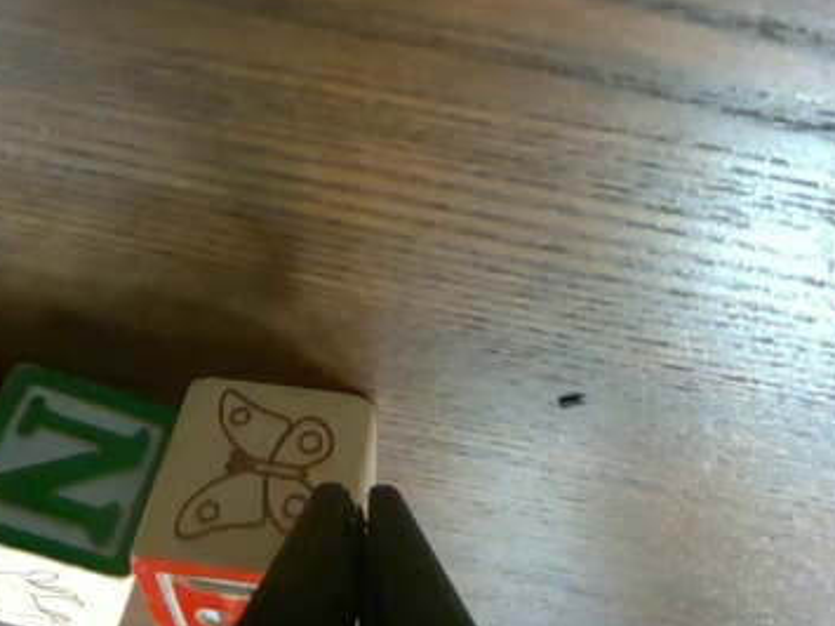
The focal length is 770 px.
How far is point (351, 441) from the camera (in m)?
0.112
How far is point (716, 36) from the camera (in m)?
0.075
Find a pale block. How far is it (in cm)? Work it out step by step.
Pixel: (43, 500)
Endpoints: (12, 622), (81, 380)
Size in the image = sqrt((81 - 12)^2 + (622 - 380)^2) = 252 px
Actual size ≈ 3.9 cm
Distance = focal length * actual size / size in the image = 770 * 3.9 / 252 = 11.9 cm
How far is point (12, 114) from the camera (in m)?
0.092
